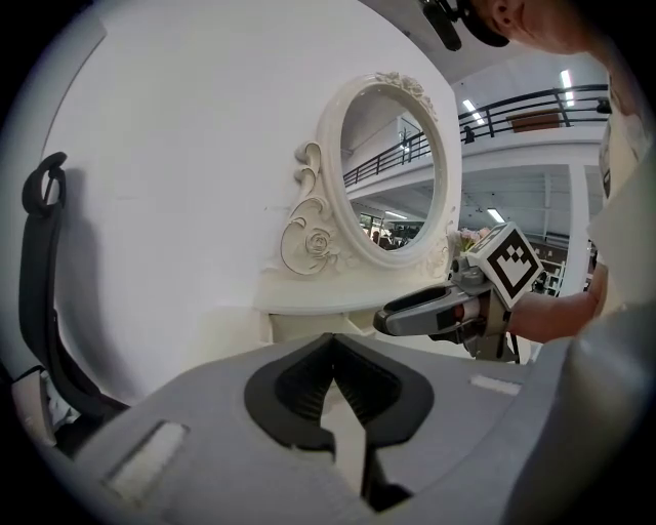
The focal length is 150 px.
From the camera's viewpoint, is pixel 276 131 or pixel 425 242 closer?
pixel 276 131

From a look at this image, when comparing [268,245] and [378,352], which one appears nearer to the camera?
[378,352]

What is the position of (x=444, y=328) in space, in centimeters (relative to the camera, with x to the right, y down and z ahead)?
(12.2, 7.5, 13.6)

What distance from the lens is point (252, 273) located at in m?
0.36

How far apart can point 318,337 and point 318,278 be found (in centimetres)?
28.8

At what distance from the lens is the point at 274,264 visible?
34.2 cm

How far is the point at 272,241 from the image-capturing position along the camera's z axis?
1.192 feet

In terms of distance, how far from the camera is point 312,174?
1.070 ft

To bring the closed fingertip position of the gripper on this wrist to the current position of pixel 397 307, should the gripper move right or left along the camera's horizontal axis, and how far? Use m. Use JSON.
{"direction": "right", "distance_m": 0.093}

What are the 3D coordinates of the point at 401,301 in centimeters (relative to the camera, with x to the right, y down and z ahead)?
(10.8, 6.6, 22.0)

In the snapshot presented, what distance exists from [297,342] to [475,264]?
0.20 m

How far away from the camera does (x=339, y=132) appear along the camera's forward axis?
318 mm

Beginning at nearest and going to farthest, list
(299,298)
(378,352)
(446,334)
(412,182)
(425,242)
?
(378,352), (446,334), (299,298), (425,242), (412,182)

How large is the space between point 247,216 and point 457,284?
1.366 feet

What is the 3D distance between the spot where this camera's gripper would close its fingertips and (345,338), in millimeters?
13

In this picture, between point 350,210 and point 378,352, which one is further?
point 350,210

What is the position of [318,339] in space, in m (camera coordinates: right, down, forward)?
(-0.008, 0.054, 0.096)

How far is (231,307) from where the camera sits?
0.35 m

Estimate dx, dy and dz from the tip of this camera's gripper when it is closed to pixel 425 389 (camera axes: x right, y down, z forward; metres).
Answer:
(0.029, -0.003, -0.066)

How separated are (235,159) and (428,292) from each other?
47.1 cm

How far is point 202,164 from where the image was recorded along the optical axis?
267 millimetres

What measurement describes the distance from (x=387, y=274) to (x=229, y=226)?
0.46m

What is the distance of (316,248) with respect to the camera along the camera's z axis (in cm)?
34.7

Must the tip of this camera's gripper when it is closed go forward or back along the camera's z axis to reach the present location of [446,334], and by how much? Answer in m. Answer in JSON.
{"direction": "forward", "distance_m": 0.072}

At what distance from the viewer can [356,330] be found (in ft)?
0.80

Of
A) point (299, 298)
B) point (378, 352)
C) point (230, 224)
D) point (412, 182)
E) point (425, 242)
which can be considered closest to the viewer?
point (378, 352)

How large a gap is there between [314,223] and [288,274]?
0.441 feet
